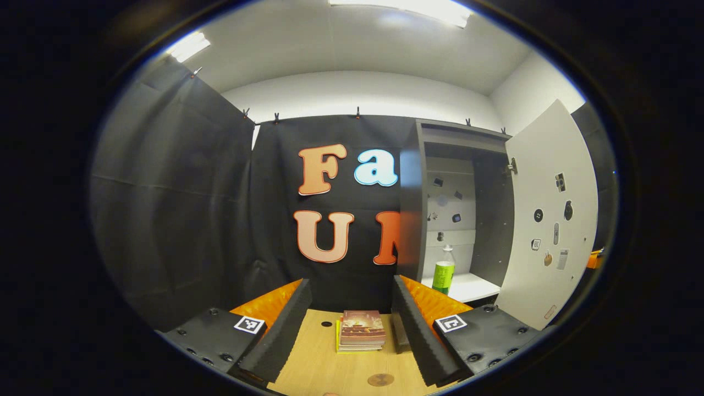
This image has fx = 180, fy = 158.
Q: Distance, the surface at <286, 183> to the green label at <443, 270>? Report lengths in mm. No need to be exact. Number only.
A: 962
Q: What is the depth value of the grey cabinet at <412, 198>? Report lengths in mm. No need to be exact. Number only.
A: 580
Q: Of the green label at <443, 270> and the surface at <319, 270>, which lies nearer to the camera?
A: green label at <443, 270>
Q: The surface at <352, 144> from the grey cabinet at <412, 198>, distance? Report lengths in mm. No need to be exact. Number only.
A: 621
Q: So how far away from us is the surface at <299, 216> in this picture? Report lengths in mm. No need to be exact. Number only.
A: 978
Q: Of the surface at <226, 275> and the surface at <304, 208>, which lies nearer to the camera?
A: surface at <226, 275>
